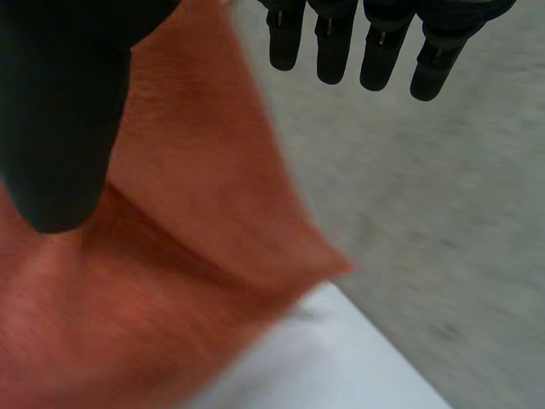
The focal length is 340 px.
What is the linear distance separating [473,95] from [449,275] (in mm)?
261

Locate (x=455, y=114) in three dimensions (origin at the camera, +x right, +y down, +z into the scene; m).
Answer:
(0.274, -0.129, 0.492)

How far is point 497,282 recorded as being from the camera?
43.6 centimetres

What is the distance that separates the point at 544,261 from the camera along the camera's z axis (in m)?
0.41

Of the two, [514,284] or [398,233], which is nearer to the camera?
[514,284]

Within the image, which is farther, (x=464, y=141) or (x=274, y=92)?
(x=274, y=92)

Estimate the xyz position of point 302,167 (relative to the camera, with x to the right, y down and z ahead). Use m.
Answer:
(0.063, -0.065, 0.635)

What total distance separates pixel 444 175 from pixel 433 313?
0.20 meters

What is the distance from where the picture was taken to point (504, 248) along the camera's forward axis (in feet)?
1.43

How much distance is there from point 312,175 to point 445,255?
25.8 centimetres

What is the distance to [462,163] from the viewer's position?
1.569 ft

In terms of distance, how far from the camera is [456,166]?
0.48 meters

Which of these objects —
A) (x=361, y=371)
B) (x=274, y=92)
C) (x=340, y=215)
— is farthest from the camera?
(x=274, y=92)

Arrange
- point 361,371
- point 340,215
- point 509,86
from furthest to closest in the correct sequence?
point 340,215 → point 509,86 → point 361,371

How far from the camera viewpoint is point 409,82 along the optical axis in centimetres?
53.8

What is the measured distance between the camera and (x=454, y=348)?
455 mm

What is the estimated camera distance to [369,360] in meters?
0.42

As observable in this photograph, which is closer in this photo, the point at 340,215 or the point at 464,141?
the point at 464,141

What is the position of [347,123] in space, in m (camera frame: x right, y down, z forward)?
(0.138, -0.139, 0.593)

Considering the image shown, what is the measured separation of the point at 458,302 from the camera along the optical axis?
459 millimetres

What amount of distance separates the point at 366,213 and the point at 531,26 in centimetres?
33.8

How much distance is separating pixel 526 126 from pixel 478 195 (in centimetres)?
10.7

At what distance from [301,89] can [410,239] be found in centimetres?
34.9
